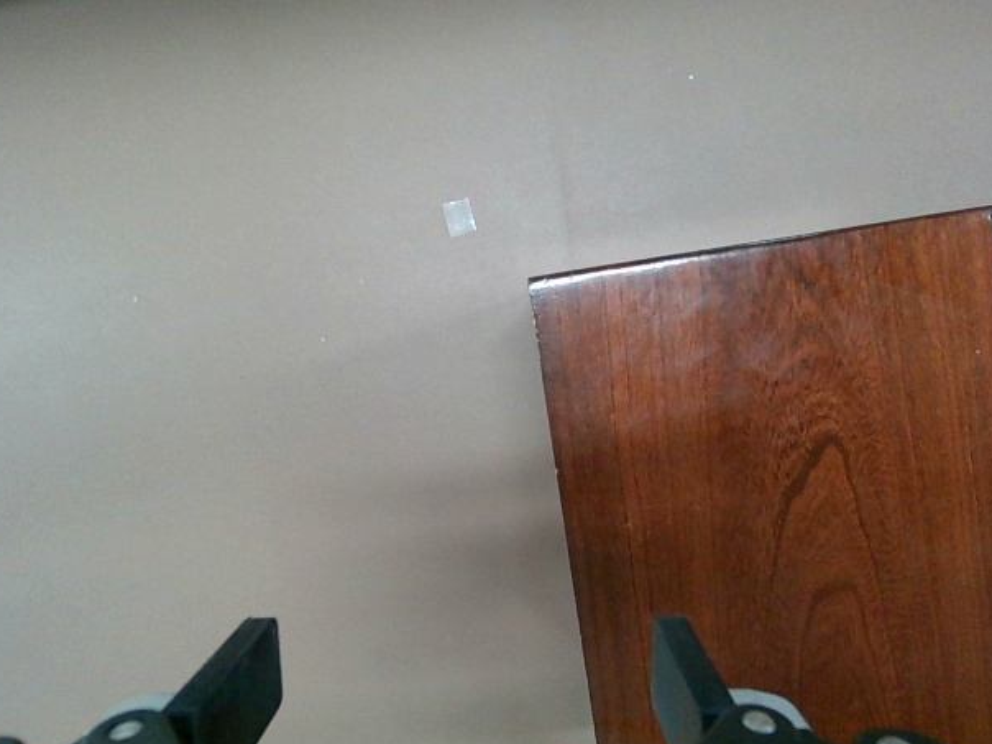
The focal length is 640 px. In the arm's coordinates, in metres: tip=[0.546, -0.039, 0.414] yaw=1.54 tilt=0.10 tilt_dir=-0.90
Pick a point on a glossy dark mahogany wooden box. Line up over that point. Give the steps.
Glossy dark mahogany wooden box: at (782, 419)
Going straight down, the gripper lands at: (533, 398)
Gap right in the picture ≈ 0.150 m
Gap up in the picture ≈ 0.019 m, after correcting for the viewing angle (in raw pixels, the point is below the landing spot)
Picture right, in the arm's axes = (cos(yaw), sin(yaw)) = (cos(1.54), sin(1.54)) = (0.031, 1.000)
Picture up, in the arm's axes = (-sin(yaw), cos(yaw)) = (-1.000, 0.031)
Move = gap right * picture right + gap up * picture up = 0.150 * (0.031, 1.000) + 0.019 * (-1.000, 0.031) = (-0.014, 0.151) m
Goal = tip + move = (0.546, -0.039) + (-0.014, 0.151) = (0.532, 0.112) m
Distance to move = sqrt((-0.014)^2 + 0.151^2) = 0.152 m
Lined up before the move (within 0.02 m)? 0.152 >= 0.02, so no
